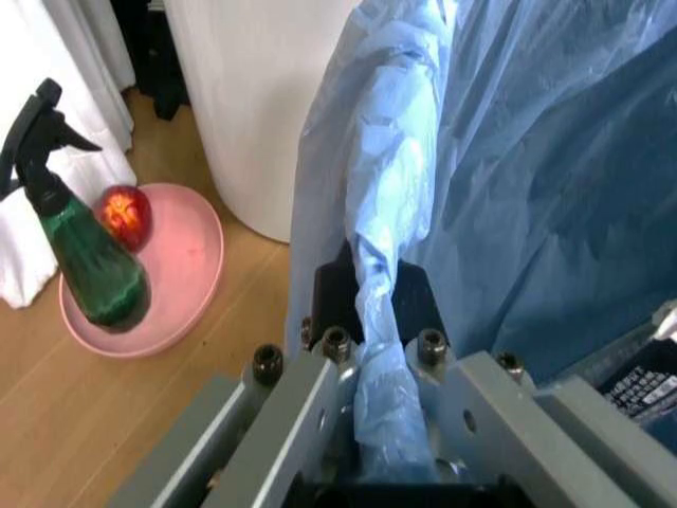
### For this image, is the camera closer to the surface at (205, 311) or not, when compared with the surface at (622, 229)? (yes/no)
No.

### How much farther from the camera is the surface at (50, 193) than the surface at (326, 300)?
About 21.4 cm.

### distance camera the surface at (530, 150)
About 20.0 cm.

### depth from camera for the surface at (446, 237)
About 22.8 cm.

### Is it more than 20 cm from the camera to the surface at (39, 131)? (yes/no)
Yes.

